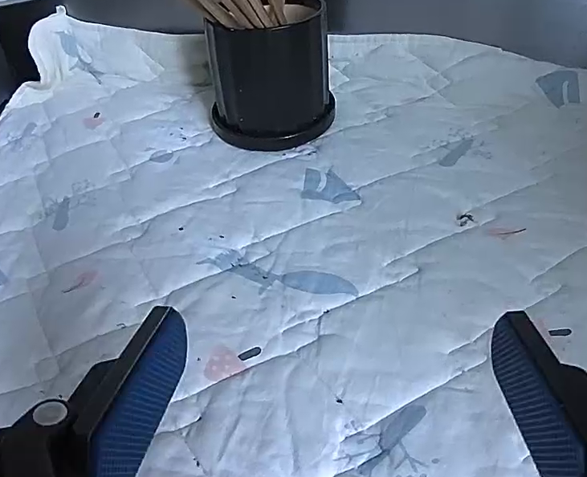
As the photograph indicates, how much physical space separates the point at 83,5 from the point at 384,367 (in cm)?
50.4

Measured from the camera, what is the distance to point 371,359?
266 millimetres

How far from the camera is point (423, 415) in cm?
23.8

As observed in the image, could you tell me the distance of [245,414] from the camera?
0.819 feet

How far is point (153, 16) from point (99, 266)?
0.305 metres

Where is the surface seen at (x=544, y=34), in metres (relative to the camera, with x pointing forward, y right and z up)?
(0.415, 0.249, 0.200)

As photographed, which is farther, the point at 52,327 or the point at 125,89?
the point at 125,89

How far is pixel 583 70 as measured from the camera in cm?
41.3

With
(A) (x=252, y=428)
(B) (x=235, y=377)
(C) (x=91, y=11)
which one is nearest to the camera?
(A) (x=252, y=428)

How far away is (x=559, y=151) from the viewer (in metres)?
0.380

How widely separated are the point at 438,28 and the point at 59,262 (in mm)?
402

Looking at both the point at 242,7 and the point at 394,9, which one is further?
the point at 394,9

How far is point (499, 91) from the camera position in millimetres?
429

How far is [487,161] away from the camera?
0.379 meters

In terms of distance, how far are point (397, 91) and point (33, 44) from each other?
420mm

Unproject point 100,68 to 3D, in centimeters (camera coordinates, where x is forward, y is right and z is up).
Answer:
(52.9, -23.3, 19.4)

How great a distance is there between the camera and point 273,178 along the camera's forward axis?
15.28 inches

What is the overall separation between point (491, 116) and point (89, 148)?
38.5 centimetres

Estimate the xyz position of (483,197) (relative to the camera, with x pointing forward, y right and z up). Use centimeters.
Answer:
(35.2, 14.3, 2.9)

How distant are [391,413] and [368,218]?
149 mm

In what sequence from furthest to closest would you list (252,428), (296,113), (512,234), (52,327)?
1. (296,113)
2. (512,234)
3. (52,327)
4. (252,428)

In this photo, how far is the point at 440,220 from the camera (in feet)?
1.113

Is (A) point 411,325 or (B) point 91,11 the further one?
(B) point 91,11
